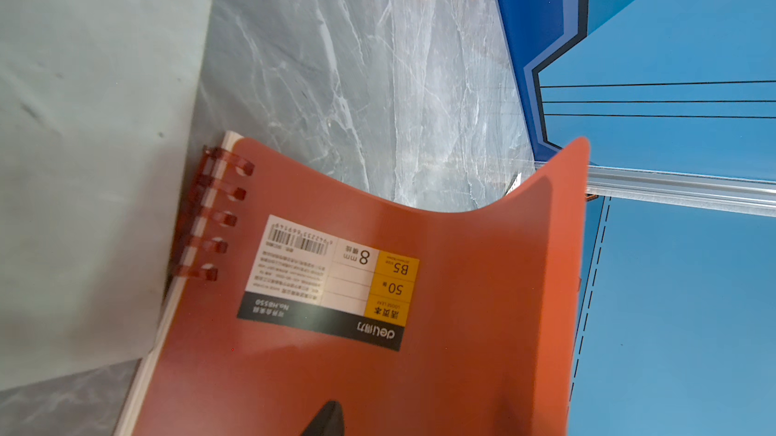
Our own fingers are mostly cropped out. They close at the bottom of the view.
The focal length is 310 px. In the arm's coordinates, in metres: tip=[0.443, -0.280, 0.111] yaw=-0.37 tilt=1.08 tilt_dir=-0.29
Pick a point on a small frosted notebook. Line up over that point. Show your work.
Small frosted notebook: pixel (353, 382)
Spot straight below the gripper: (425, 417)
Error right in the image ~ 0.014 m, ignoring height (the point only appears left of the landing spot because of the viewpoint)
Error up in the image ~ -0.020 m, ignoring height (the point only appears above the landing spot because of the viewpoint)
Image right, in the arm's axes = (cos(yaw), sin(yaw)) = (cos(-0.37), sin(-0.37)) = (0.932, -0.362)
Image up, in the arm's axes = (-sin(yaw), cos(yaw)) = (0.362, 0.932)
Move = error right * image right + error up * image up = 0.014 * (0.932, -0.362) + (-0.020) * (0.362, 0.932) = (0.006, -0.024) m
Goal = tip + move = (0.443, -0.280) + (0.006, -0.024) = (0.449, -0.304) m
Length of the move = sqrt(0.006**2 + (-0.024)**2) = 0.025 m
Already lined up (within 0.02 m)? 0.025 >= 0.02, so no
